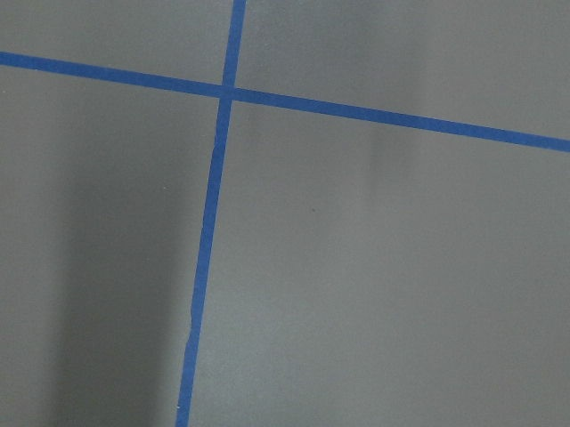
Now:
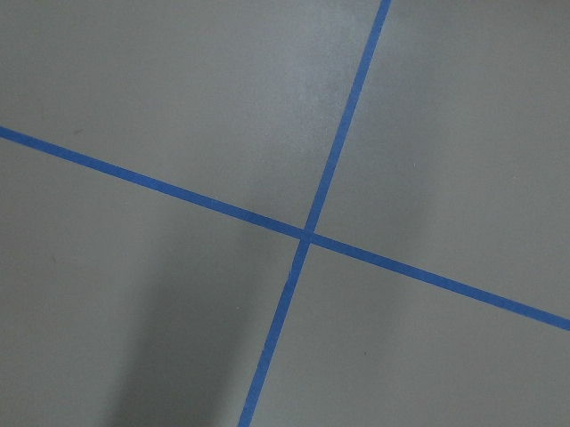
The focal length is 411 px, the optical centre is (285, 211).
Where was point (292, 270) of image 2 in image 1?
[218, 135]
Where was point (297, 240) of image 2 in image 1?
[217, 99]
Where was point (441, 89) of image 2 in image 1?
out of view
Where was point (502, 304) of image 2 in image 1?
[457, 130]
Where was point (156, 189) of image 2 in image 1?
[35, 67]
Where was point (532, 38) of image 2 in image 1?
out of view
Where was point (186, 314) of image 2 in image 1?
[108, 205]
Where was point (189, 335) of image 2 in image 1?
[117, 227]
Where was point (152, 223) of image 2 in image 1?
[42, 110]
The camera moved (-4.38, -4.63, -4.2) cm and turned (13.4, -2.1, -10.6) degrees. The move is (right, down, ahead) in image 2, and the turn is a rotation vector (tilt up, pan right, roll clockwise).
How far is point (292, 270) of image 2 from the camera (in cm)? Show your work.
Match in image 1: (218, 135)
Lens distortion: small
Corrected for the turn = (218, 135) rotated by (-13.4, 2.1, 10.6) degrees = (240, 222)
Shift in x = 240 - 292 = -52 px
Pixels from centre = 240 - 285 = -45 px
Depth = (focal length × move right - pixels from centre × move ahead) / shift = (411 × (-4.38) - (-45) × (-4.2)) / (-52) = (-1800.18 - 189) / (-52) = -1989.18 / (-52) = 38.3 cm
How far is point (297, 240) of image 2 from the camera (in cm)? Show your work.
Match in image 1: (217, 99)
Lens distortion: small
Corrected for the turn = (217, 99) rotated by (-13.4, 2.1, 10.6) degrees = (247, 189)
Shift in y = 189 - 240 = -51 px
Pixels from centre = 189 - 211 = -22 px
Depth = (focal length × move down - pixels from centre × move ahead) / shift = (411 × (-4.63) - (-22) × (-4.2)) / (-51) = (-1902.93 - 92.4) / (-51) = -1995.33 / (-51) = 39.1 cm
